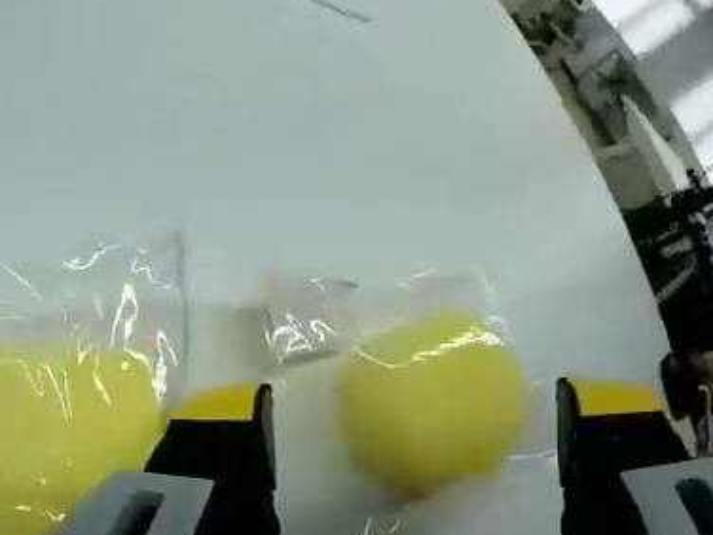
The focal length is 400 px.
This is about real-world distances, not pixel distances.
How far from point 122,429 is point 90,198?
0.307 feet

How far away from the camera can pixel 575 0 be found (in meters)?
3.225

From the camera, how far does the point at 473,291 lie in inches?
9.65

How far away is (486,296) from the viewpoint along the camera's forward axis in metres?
0.251

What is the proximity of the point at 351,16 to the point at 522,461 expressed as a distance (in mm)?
361

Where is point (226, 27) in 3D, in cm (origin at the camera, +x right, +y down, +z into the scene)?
(-8.6, -14.2, 20.7)

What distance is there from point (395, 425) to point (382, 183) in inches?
5.73

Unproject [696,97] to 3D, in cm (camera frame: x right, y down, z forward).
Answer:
(365.9, -170.5, 289.4)

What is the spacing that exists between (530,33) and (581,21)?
24.63 inches

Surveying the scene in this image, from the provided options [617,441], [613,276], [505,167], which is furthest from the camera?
[613,276]

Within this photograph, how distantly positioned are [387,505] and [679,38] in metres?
5.188

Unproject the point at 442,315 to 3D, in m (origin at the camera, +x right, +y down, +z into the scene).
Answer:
(0.037, 0.021, 0.170)

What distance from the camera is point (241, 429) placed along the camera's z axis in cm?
8.9

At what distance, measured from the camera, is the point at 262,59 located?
0.708ft

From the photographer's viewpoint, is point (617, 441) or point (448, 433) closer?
point (617, 441)

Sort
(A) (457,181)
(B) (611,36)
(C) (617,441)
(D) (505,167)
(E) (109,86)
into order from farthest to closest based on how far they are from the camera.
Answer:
(B) (611,36)
(D) (505,167)
(A) (457,181)
(E) (109,86)
(C) (617,441)

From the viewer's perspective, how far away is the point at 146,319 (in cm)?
13.5

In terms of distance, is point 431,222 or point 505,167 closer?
point 431,222

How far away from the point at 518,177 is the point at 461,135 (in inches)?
3.07

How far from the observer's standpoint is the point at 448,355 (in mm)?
156

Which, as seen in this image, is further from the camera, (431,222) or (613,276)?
(613,276)

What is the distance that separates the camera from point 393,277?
0.212 m

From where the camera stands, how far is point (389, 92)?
11.01 inches
